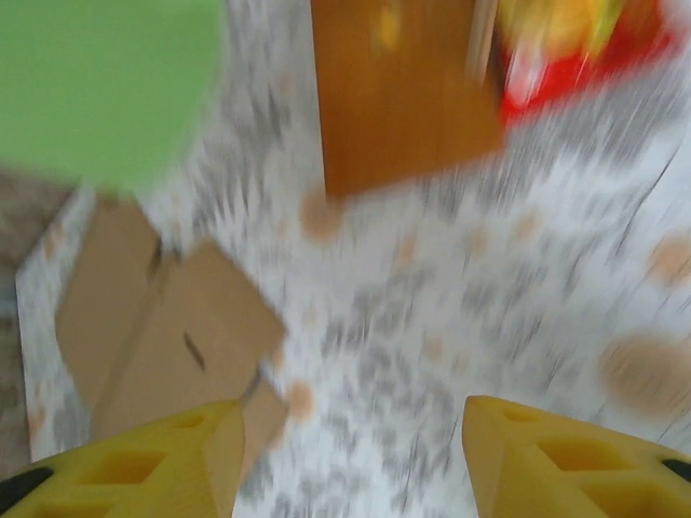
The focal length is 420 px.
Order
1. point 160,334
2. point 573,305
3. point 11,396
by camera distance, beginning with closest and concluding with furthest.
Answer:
point 573,305, point 160,334, point 11,396

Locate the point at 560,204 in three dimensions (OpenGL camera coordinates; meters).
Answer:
(0.111, 0.028, -0.220)

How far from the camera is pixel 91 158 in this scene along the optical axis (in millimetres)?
126

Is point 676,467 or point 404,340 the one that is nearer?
point 676,467

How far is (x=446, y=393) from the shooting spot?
24.9 cm

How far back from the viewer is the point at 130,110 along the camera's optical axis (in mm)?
121

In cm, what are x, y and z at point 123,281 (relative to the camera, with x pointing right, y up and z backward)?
(-24.9, -2.5, -46.3)

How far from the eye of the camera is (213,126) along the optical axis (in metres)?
0.408

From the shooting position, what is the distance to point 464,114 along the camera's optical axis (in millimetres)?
236

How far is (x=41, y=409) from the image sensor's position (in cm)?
60.4

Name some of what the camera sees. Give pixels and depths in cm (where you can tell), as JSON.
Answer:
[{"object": "green wine glass", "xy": [98, 87]}, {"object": "wooden stand", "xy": [405, 97], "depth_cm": 26.0}, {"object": "paper box", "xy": [163, 325], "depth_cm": 41.0}]

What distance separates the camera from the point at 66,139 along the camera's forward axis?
12.1 cm

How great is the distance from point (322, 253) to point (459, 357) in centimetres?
12.5

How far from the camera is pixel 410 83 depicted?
0.259 m

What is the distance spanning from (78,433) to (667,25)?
0.681 metres

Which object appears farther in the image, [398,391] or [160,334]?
[160,334]

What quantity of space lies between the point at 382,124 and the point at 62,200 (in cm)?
56.4

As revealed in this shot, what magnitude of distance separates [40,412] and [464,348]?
653 mm
